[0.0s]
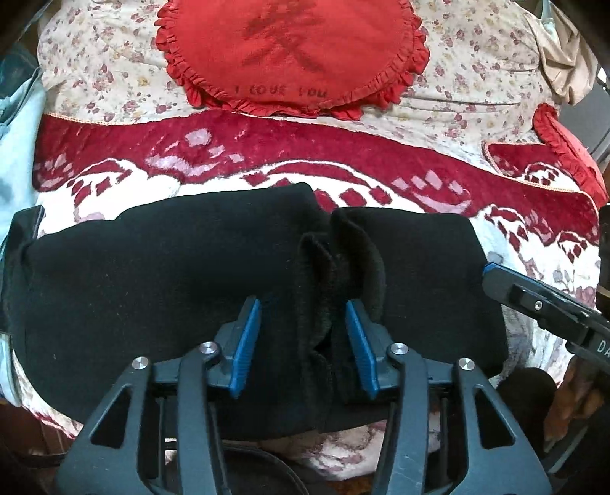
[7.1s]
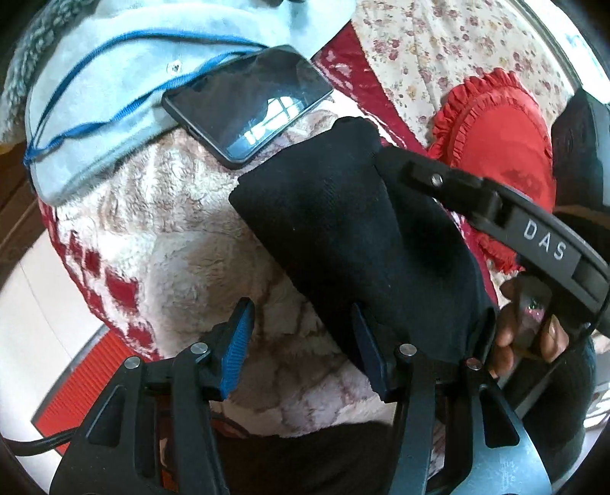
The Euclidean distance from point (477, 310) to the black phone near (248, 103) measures 0.261 m.
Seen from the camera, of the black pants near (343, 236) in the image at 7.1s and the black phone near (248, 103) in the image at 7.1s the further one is the black phone.
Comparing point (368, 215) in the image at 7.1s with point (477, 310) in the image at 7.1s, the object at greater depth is point (477, 310) in the image at 7.1s.
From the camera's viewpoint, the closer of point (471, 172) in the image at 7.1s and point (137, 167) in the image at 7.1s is point (137, 167) in the image at 7.1s.
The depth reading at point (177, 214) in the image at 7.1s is 0.114 m.
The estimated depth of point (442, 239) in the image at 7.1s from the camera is 0.147 m.
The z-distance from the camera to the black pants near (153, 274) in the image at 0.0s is 0.111 m.
